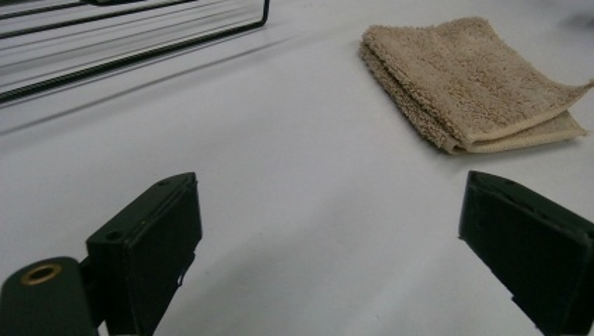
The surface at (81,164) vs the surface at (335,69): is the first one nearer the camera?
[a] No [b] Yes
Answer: [b]
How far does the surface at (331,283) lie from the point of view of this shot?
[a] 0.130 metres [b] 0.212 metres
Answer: [a]
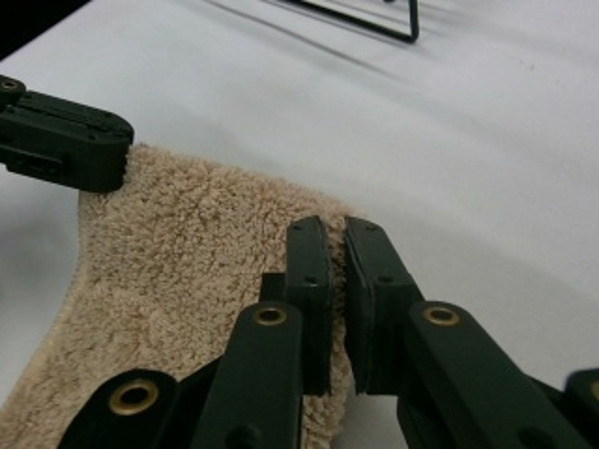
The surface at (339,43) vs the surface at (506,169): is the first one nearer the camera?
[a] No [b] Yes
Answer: [a]
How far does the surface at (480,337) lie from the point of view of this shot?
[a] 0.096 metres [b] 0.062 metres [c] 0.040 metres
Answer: [b]
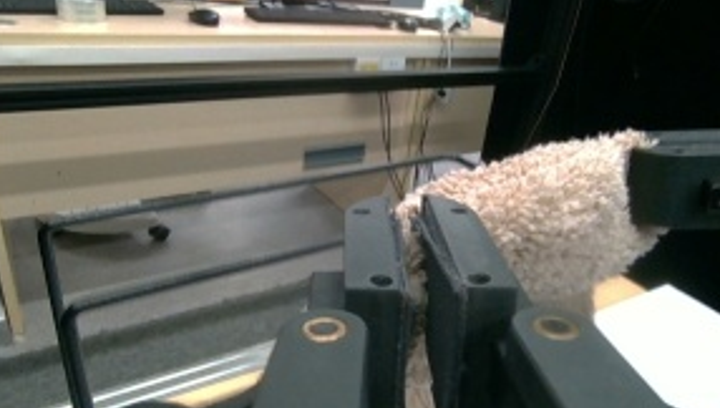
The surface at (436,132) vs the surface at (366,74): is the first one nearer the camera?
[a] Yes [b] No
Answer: [b]
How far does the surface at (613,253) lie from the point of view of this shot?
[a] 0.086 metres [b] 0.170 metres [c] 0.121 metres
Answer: [b]
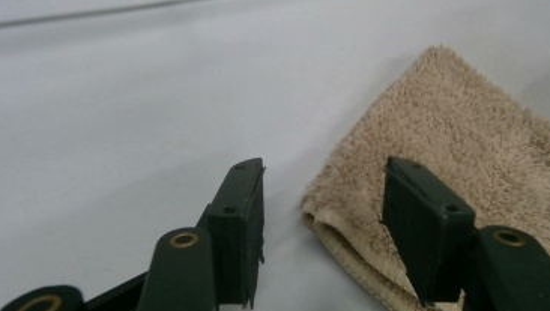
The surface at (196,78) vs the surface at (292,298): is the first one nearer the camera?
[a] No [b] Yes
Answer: [a]
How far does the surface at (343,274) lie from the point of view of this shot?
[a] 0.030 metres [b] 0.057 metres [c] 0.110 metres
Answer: [c]
